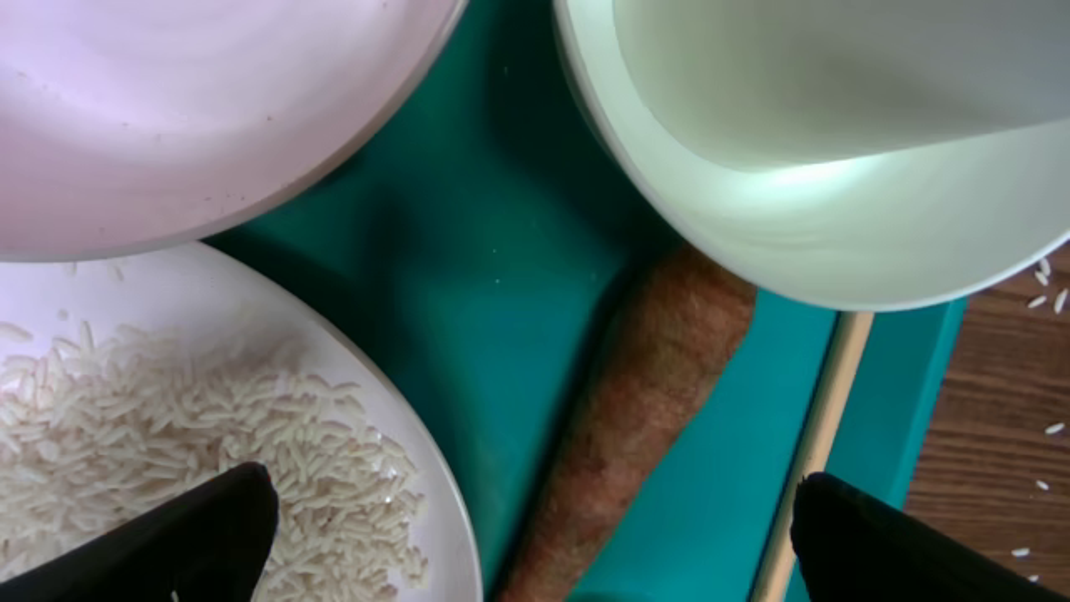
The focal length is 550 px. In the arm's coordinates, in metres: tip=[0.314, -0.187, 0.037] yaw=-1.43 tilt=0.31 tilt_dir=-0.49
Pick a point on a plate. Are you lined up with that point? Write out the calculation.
Plate: pixel (179, 286)
Where the gripper would land: (503, 405)
Offset right in the picture ~ -0.067 m
Offset up in the picture ~ 0.033 m
Picture right, in the arm's axes = (cos(yaw), sin(yaw)) = (cos(-1.43), sin(-1.43)) = (0.140, -0.990)
Picture up, in the arm's axes = (-sin(yaw), cos(yaw)) = (0.990, 0.140)
Move = offset right * picture right + offset up * picture up = -0.067 * (0.140, -0.990) + 0.033 * (0.990, 0.140) = (0.023, 0.071) m
Goal = tip + move = (0.314, -0.187) + (0.023, 0.071) = (0.337, -0.116) m
Distance to move = sqrt(0.023**2 + 0.071**2) = 0.075 m
Lined up (within 0.02 m)? 0.075 >= 0.02, so no
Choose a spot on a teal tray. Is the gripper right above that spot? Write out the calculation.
Teal tray: pixel (465, 244)
Where the gripper would land: (503, 405)
Offset right in the picture ~ -0.009 m
Offset up in the picture ~ 0.040 m
Picture right, in the arm's axes = (cos(yaw), sin(yaw)) = (cos(-1.43), sin(-1.43)) = (0.140, -0.990)
Picture up, in the arm's axes = (-sin(yaw), cos(yaw)) = (0.990, 0.140)
Move = offset right * picture right + offset up * picture up = -0.009 * (0.140, -0.990) + 0.040 * (0.990, 0.140) = (0.038, 0.015) m
Goal = tip + move = (0.314, -0.187) + (0.038, 0.015) = (0.352, -0.172) m
Distance to move = sqrt(0.038**2 + 0.015**2) = 0.041 m
Lined up (within 0.02 m)? 0.041 >= 0.02, so no
